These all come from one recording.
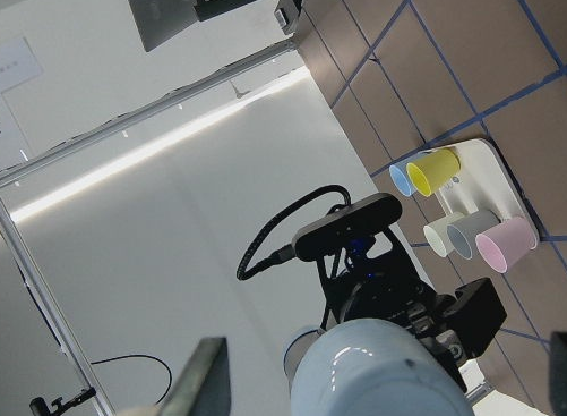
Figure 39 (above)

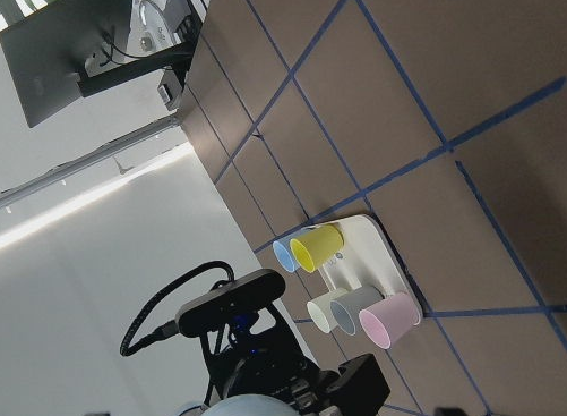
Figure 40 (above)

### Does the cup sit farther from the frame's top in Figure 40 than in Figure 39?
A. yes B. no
A

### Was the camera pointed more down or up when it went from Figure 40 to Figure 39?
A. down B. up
A

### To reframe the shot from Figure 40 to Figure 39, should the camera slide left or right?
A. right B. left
B

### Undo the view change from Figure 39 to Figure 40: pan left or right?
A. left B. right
A

